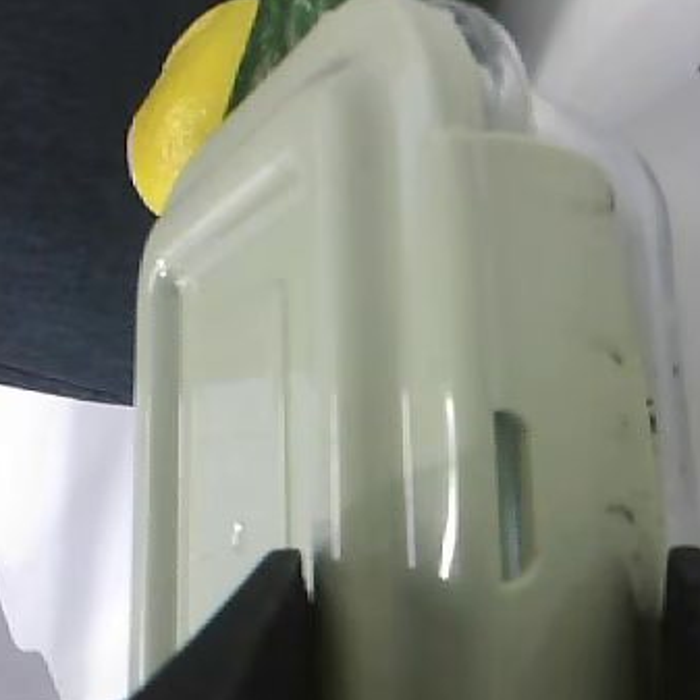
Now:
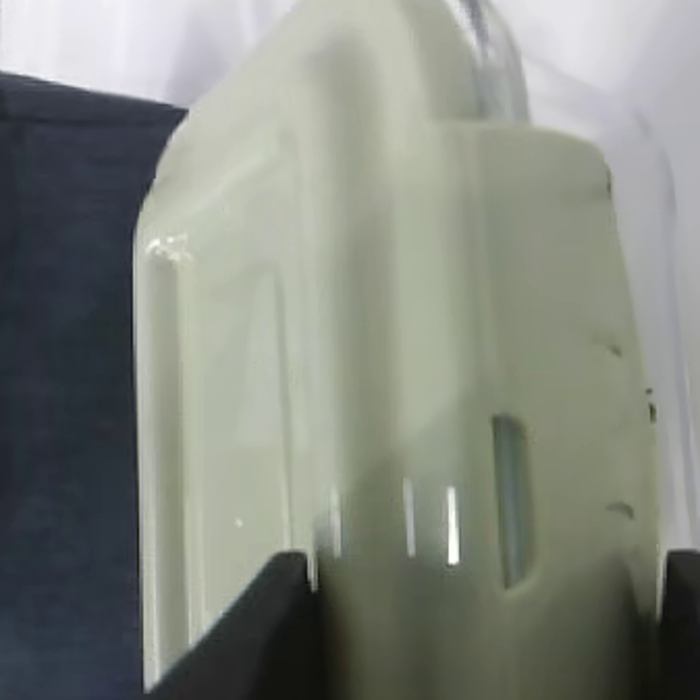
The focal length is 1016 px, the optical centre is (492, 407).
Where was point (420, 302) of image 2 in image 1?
moved
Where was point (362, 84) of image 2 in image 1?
moved
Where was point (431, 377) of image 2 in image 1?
moved
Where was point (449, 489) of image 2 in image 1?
moved
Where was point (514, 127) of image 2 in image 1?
moved
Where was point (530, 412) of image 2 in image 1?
moved
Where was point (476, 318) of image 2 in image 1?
moved
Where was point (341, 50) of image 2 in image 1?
moved
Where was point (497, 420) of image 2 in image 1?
moved
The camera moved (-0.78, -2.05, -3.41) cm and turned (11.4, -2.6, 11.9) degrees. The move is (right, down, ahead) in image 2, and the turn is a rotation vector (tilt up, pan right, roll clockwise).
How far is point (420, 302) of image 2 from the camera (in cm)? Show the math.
Match in image 1: it moved, so can't triangulate
Estimated depth ≈ 10.3 cm
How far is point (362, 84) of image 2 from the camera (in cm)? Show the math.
Match in image 1: it moved, so can't triangulate
Estimated depth ≈ 11.3 cm
